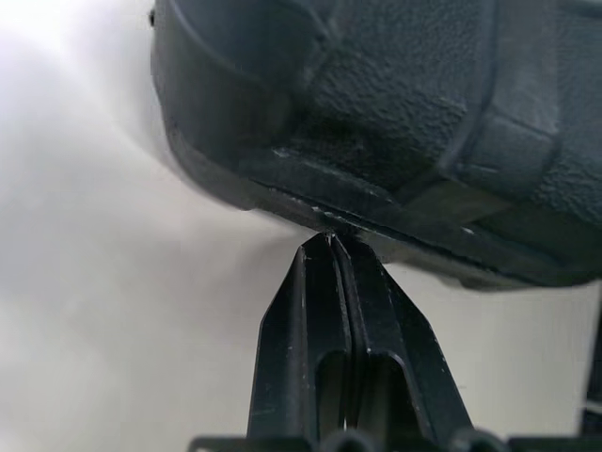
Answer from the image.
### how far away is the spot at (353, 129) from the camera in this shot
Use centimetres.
6.0 centimeters

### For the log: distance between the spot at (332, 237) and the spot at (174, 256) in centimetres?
4.2 centimeters

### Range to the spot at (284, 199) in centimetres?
8.3 centimeters

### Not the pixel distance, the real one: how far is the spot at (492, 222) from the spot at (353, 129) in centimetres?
3.6 centimeters

